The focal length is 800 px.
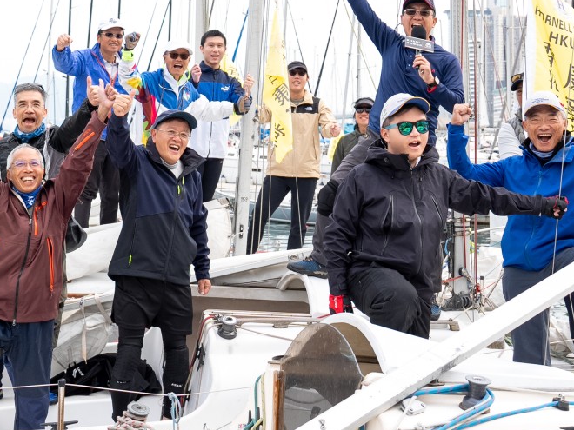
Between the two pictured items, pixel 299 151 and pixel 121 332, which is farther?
pixel 299 151

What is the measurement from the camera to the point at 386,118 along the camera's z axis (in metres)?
3.79

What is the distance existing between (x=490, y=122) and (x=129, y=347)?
20.7 meters

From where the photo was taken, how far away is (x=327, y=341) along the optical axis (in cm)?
252

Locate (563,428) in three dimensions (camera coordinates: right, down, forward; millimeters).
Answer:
(725, 560, 2108)

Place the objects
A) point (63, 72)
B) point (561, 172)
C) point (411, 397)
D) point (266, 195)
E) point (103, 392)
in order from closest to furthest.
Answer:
point (411, 397)
point (561, 172)
point (103, 392)
point (63, 72)
point (266, 195)

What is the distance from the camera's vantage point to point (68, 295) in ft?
18.5

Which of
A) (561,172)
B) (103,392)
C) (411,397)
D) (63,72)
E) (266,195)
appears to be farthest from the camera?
(266,195)

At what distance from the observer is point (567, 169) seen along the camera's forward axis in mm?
4142

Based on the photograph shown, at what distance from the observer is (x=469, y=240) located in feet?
21.7

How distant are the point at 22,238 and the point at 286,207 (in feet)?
49.4

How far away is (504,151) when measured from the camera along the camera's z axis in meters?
5.41

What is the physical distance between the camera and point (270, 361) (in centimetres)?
281

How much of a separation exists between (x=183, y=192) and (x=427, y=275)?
1.57 m

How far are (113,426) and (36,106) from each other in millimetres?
2197

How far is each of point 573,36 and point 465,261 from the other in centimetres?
235

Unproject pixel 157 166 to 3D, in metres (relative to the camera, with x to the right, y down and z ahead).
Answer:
(-0.74, -0.28, 4.56)

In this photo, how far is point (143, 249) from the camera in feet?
14.5

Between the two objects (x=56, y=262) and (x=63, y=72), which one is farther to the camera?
(x=63, y=72)

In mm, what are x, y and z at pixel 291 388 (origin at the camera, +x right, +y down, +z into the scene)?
(16, 568, 2626)

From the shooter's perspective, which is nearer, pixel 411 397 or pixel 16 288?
pixel 411 397

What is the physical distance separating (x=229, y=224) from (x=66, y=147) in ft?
8.73

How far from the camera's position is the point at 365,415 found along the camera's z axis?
206 centimetres
